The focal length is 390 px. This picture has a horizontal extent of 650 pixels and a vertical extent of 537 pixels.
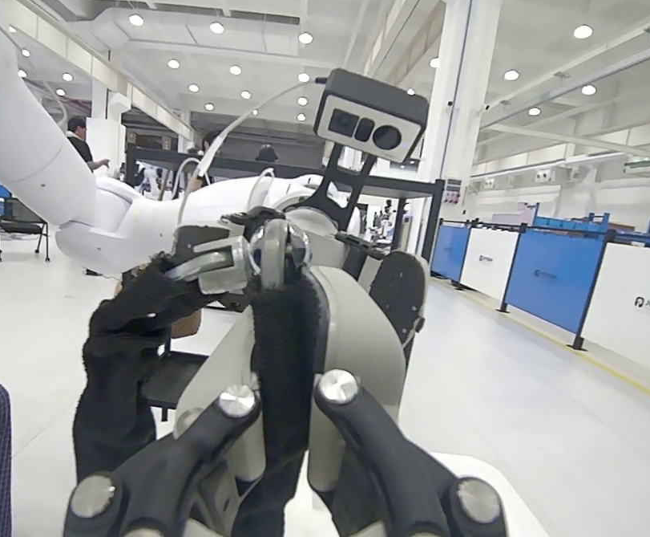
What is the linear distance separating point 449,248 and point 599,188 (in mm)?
2286

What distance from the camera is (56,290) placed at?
229.5 cm

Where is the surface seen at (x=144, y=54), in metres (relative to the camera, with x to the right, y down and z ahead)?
(-3.124, -3.661, 6.522)

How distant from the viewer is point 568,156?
20.211 ft

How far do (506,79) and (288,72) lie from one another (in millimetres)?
3601

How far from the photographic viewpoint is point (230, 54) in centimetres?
660.6

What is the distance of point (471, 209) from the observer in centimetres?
664.0

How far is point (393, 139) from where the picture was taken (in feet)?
0.841

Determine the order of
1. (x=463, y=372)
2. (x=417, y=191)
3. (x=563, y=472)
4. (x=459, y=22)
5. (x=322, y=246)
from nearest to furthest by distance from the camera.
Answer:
1. (x=322, y=246)
2. (x=417, y=191)
3. (x=563, y=472)
4. (x=463, y=372)
5. (x=459, y=22)

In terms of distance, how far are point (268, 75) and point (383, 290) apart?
7.636 meters

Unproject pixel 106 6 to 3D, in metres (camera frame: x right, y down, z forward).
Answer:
(-3.325, -3.973, 5.680)

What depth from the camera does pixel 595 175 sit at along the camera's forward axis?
19.124 ft

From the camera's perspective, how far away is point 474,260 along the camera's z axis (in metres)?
5.423

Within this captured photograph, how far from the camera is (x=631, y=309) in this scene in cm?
330.7

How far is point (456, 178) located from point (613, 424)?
3307mm

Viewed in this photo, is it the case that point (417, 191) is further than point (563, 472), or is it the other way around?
point (563, 472)

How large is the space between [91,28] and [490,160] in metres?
6.708

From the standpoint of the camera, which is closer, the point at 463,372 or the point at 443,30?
the point at 463,372

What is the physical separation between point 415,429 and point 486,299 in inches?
156.88

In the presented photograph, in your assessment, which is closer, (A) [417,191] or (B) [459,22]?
(A) [417,191]

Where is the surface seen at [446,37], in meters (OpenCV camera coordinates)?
(1.360, -2.647, 4.619)

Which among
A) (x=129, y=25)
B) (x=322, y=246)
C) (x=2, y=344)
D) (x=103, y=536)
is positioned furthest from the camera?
(x=129, y=25)

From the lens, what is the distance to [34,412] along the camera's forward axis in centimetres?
120.8
